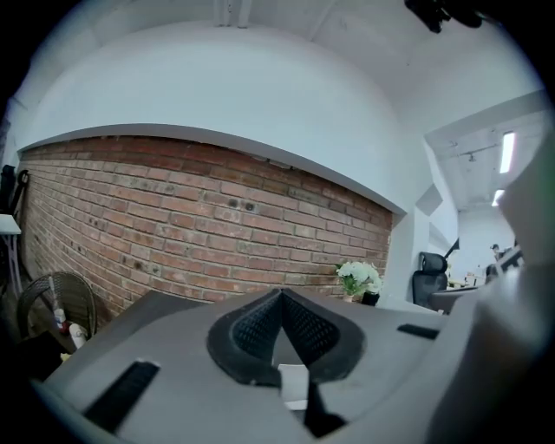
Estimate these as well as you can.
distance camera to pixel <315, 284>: 62cm
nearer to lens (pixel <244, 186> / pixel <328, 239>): Pixel <244, 186>
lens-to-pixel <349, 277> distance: 48cm
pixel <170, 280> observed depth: 43cm
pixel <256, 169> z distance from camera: 56cm
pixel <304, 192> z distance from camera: 62cm
